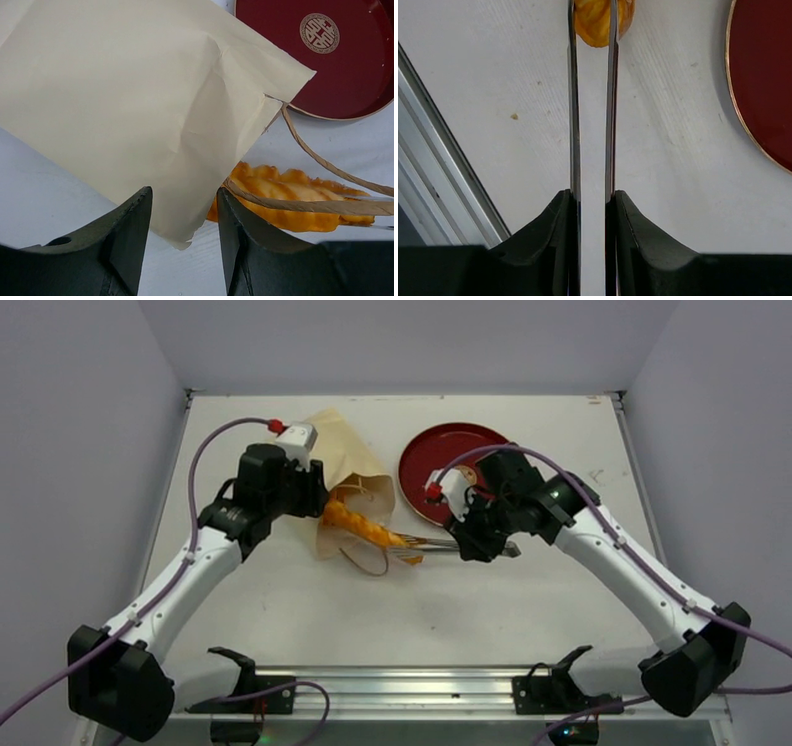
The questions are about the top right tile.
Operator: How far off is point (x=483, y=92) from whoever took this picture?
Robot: 31.9 cm
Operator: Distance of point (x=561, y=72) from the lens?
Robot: 31.1 cm
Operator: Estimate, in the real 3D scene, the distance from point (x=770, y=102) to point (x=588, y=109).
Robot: 18.7 cm
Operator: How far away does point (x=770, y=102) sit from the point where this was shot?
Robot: 30.5 cm
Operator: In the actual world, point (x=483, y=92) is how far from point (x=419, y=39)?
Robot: 8.2 cm
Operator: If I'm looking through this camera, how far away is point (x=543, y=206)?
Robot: 35.0 cm
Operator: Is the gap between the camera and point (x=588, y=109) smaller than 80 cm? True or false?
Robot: true
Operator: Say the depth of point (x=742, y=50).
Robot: 29.2 cm
